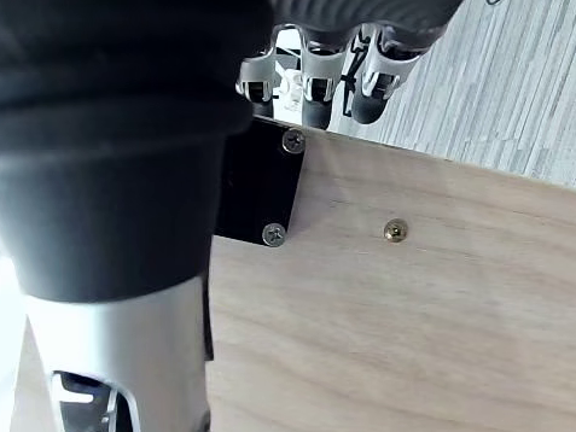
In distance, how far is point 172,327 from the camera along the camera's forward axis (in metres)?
0.064

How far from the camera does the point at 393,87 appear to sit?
0.170m

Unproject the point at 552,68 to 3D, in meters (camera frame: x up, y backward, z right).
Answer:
(0.456, -1.176, 0.812)

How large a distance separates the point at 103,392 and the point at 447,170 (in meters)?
0.151

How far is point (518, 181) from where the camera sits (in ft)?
0.560

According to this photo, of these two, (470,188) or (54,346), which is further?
(470,188)

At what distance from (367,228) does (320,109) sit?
0.067 meters

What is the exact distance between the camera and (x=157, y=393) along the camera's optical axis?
6.5 centimetres

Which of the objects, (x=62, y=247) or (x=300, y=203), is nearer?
(x=62, y=247)

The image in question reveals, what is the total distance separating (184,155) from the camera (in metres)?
0.056

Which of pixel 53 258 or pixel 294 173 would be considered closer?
pixel 53 258

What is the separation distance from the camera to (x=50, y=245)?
0.056 m

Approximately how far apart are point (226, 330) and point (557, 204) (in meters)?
0.159

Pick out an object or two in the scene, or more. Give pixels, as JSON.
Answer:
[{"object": "black plate", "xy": [254, 188]}]

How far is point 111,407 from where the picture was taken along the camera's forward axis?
0.207 ft

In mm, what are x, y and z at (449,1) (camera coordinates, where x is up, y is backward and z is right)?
(47, -83, 35)

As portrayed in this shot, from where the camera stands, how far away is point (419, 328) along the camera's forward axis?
172 millimetres
